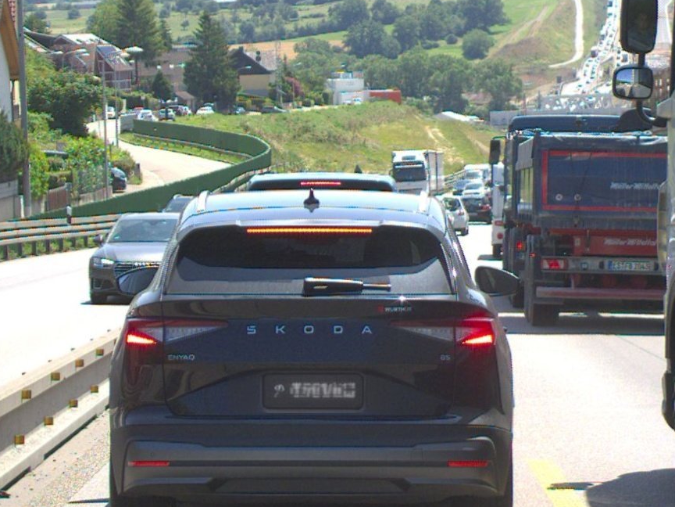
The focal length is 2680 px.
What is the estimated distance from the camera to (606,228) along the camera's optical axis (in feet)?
110

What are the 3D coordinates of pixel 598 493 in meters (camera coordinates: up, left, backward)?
(-1.29, -1.42, -14.54)

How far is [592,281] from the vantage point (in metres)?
34.7

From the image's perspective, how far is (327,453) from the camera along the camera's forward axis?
11.1 meters

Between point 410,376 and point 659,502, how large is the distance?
10.9ft

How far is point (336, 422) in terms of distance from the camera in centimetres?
1111

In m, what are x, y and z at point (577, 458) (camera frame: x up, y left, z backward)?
(-1.25, -1.48, -16.48)

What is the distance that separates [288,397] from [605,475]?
4.75 meters

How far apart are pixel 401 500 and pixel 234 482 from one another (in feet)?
2.34

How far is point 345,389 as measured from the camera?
11.1 meters

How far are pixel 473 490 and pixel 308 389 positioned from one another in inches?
31.8

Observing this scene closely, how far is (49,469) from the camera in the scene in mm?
15463

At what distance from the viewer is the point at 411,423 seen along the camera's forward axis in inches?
439

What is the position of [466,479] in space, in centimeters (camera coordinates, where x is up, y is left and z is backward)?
(-90, -52, -1077)

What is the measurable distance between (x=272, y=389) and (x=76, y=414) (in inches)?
237

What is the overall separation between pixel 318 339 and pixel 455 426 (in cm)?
68

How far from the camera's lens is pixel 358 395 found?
1120 centimetres

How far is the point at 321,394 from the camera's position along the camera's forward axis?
11.2m
